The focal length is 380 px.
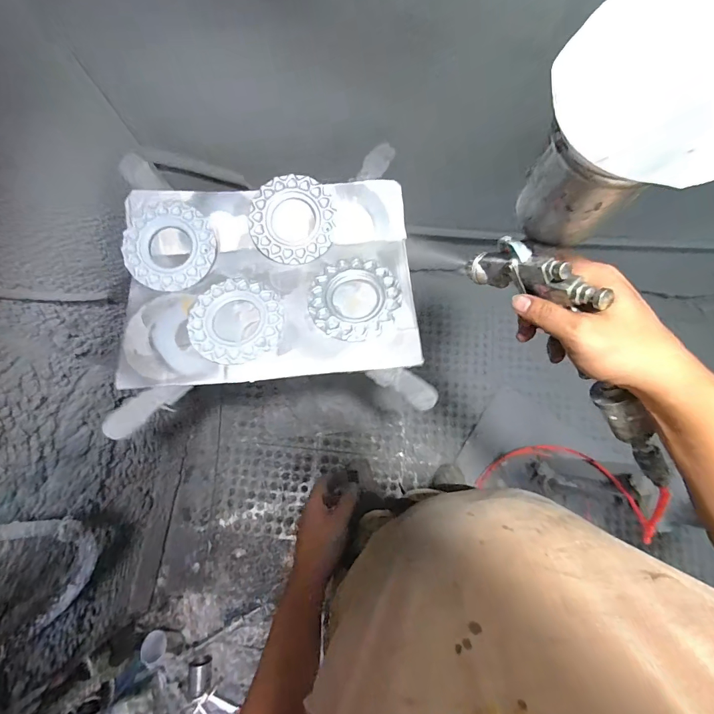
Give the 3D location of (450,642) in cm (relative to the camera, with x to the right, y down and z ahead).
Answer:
(5.8, 17.8, 23.4)

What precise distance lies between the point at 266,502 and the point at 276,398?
13.90 inches

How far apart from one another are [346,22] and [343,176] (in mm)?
296

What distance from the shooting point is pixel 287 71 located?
2.771ft

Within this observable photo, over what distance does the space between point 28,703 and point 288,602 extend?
1.717ft

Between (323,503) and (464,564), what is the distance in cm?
26.3

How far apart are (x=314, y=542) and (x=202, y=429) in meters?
0.923

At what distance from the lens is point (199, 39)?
79.3 centimetres

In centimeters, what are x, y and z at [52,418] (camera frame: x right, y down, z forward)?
(-55.8, 11.2, 68.9)

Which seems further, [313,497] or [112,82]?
[112,82]

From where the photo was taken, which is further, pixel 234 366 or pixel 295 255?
pixel 295 255

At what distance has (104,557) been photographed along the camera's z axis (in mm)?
874

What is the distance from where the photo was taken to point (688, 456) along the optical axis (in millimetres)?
296

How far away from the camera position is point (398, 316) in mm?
654

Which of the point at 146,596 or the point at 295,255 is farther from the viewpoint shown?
the point at 146,596

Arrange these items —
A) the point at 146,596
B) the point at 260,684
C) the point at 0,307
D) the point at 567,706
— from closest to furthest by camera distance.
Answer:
1. the point at 567,706
2. the point at 260,684
3. the point at 0,307
4. the point at 146,596

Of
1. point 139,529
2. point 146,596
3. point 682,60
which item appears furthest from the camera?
point 146,596

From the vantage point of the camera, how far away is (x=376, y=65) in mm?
821

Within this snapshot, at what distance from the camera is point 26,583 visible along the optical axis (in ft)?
2.062

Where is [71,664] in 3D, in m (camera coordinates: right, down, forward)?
(-0.627, 0.674, 0.825)

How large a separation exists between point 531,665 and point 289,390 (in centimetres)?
120.3

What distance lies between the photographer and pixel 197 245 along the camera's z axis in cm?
69.4

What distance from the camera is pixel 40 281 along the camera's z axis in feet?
2.217
